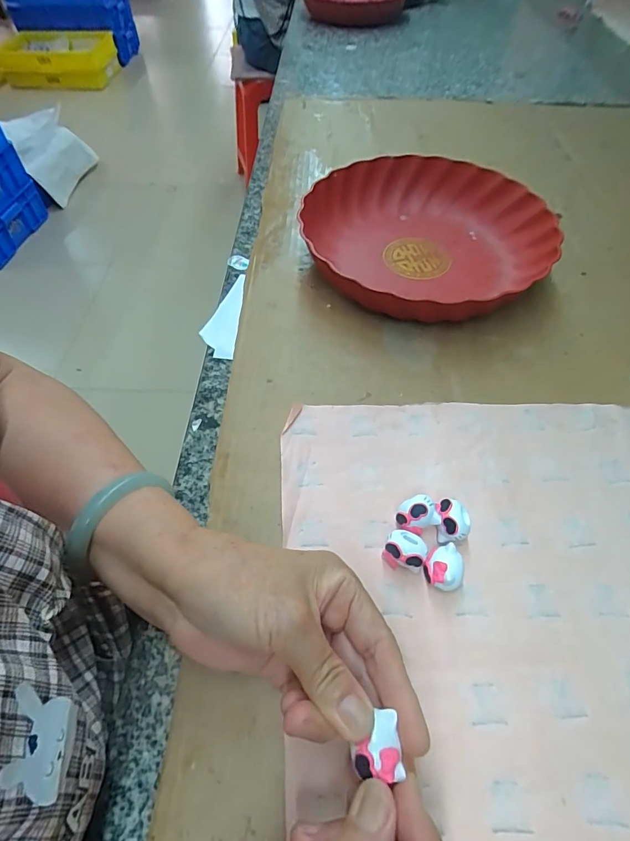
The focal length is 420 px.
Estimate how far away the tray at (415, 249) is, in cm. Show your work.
Endpoints: (299, 231), (561, 248)
Real size ≈ 26.5 cm
Size in the image = √((561 - 299)² + (248 - 231)²) = 263 px
Distance from the camera = focal length · real size / size in the image = 420 · 26.5 / 263 = 42.3 cm
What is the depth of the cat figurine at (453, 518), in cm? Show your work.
Endpoints: (453, 499), (453, 542)
Real size ≈ 2.8 cm
Size in the image = 542 - 499 = 43 px
Distance from the camera = focal length · real size / size in the image = 420 · 2.8 / 43 = 27.3 cm
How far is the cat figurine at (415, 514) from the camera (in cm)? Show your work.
Endpoints: (395, 517), (440, 517)
Real size ≈ 2.9 cm
Size in the image = 440 - 395 = 45 px
Distance from the camera = focal length · real size / size in the image = 420 · 2.9 / 45 = 27.1 cm
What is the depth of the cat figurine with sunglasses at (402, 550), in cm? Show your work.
Endpoints: (385, 542), (426, 557)
Real size ≈ 2.7 cm
Size in the image = √((426 - 385)² + (557 - 542)²) = 44 px
Distance from the camera = focal length · real size / size in the image = 420 · 2.7 / 44 = 25.8 cm
